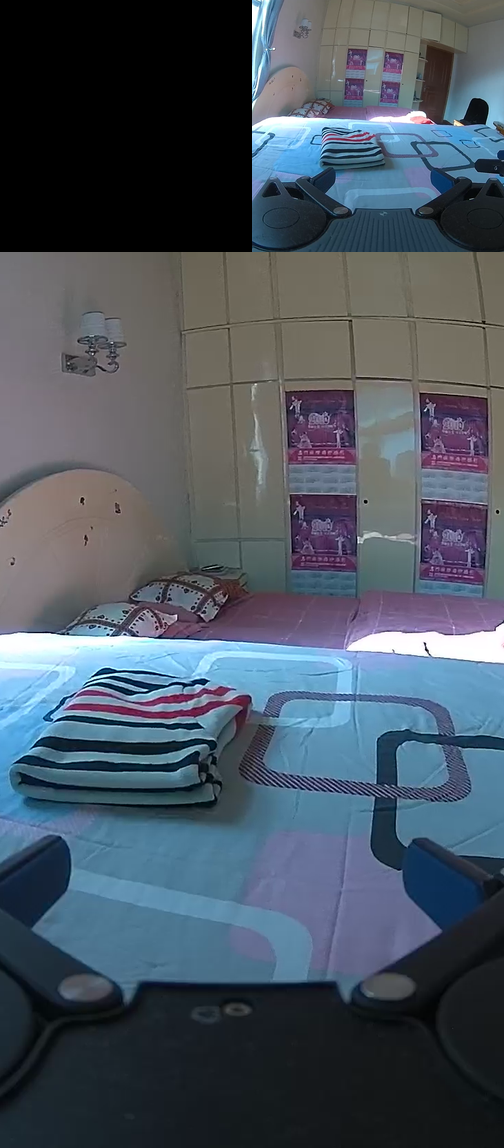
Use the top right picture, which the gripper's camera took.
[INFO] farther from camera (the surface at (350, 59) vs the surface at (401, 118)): surface at (350, 59)
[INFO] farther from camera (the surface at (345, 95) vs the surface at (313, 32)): surface at (345, 95)
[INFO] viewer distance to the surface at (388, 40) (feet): 8.8
